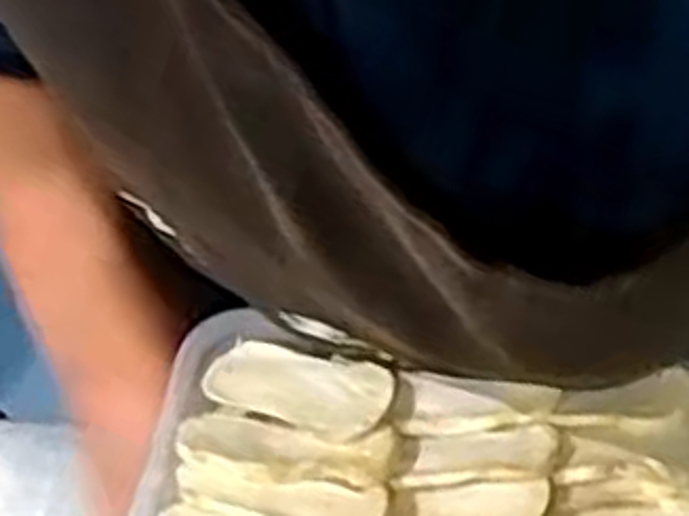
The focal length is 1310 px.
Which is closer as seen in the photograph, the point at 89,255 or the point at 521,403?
the point at 521,403

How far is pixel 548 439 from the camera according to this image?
0.350m

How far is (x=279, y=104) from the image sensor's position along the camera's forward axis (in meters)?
0.233

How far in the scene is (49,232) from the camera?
0.396m

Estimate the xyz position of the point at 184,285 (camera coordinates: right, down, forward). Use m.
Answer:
(-0.049, 0.009, 0.420)

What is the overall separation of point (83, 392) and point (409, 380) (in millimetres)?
100

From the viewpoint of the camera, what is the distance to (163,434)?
14.59 inches

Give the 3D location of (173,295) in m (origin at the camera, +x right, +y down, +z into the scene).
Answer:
(-0.052, 0.012, 0.418)

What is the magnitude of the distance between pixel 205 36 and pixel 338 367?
15.6 centimetres

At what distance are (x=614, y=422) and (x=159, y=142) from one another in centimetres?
14.5

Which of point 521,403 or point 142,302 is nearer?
point 521,403

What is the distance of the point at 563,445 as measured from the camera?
13.60 inches

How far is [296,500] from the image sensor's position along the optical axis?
0.346 m

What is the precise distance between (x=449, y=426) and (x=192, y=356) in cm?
7.8

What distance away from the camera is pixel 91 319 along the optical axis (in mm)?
398

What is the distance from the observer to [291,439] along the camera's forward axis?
0.361 m

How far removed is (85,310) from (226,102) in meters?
0.169

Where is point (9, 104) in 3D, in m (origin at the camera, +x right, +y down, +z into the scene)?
(-0.097, -0.044, 0.402)

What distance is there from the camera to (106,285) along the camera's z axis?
0.402 metres
